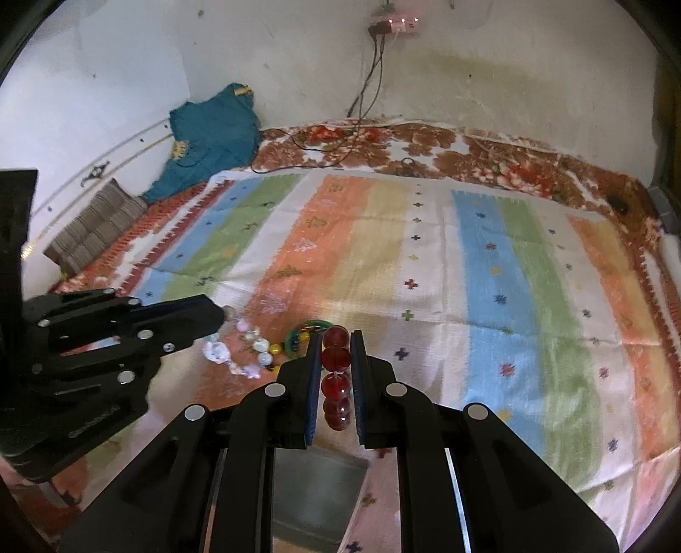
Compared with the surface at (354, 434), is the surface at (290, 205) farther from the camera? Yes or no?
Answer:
Yes
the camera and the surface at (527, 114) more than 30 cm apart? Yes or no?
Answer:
Yes
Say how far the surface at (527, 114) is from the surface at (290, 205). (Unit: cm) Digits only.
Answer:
84.5
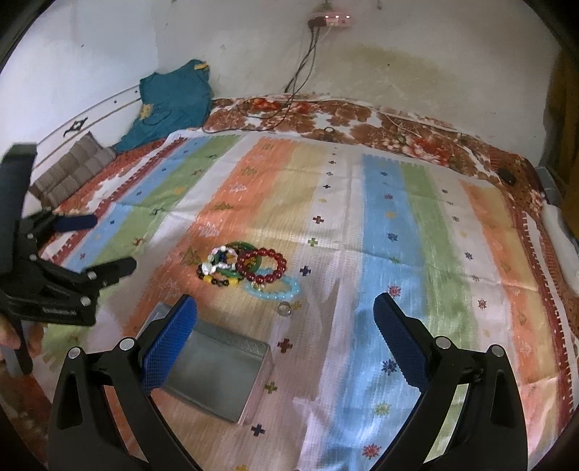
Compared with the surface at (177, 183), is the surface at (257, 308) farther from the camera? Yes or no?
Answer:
No
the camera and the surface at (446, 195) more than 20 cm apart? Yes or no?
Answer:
Yes
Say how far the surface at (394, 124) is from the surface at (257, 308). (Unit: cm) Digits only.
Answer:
80.5
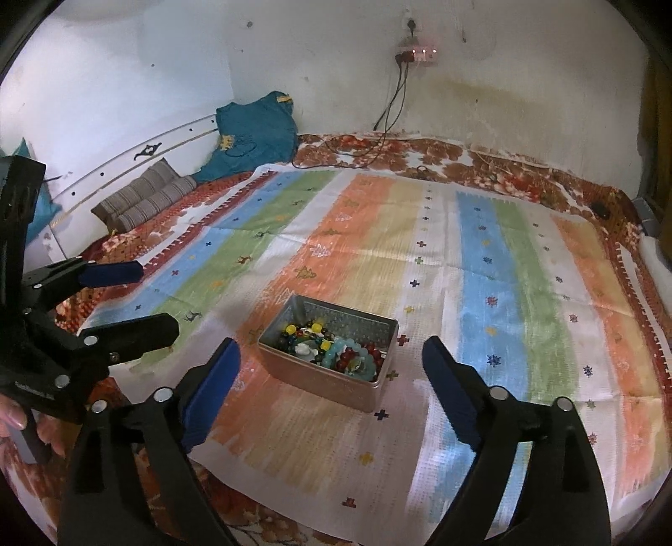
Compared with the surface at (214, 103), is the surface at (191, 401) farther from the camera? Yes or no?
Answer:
No
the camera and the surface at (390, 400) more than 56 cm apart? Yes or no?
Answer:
No
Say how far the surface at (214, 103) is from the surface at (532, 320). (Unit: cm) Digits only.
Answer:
152.1
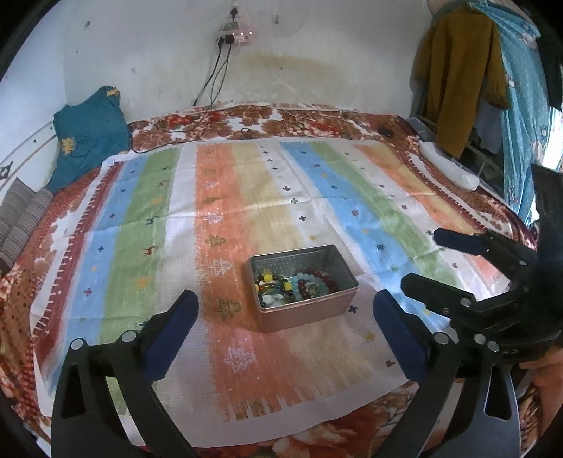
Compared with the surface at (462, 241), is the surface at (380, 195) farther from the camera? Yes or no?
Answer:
Yes
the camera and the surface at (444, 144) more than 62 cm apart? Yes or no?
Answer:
Yes
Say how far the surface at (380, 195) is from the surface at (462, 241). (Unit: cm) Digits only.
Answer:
47.5
